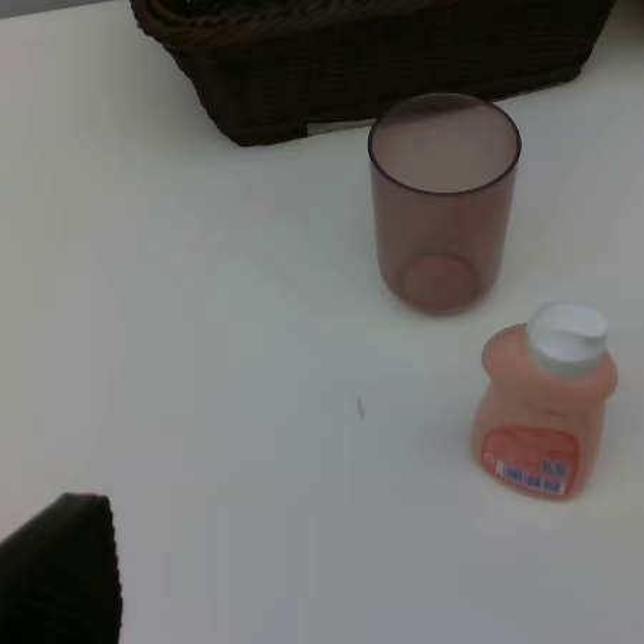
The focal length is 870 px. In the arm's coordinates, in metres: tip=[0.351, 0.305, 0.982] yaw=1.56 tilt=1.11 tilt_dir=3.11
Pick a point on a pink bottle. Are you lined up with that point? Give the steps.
Pink bottle: at (542, 414)
Spot straight below the gripper: below the picture
Offset right in the picture ≈ 0.069 m
Offset up in the picture ≈ 0.128 m
Picture right, in the arm's axes = (cos(yaw), sin(yaw)) = (cos(1.56), sin(1.56)) = (0.011, 1.000)
Picture up, in the arm's axes = (-sin(yaw), cos(yaw)) = (-1.000, 0.011)
Move = offset right × picture right + offset up × picture up = 0.069 × (0.011, 1.000) + 0.128 × (-1.000, 0.011) = (-0.127, 0.070) m
Target = tip + move = (0.351, 0.305) + (-0.127, 0.070) = (0.224, 0.375) m
Length of the move = √((-0.127)² + 0.070²) = 0.145 m
Lined up (within 0.02 m)? 0.145 ≥ 0.02, so no
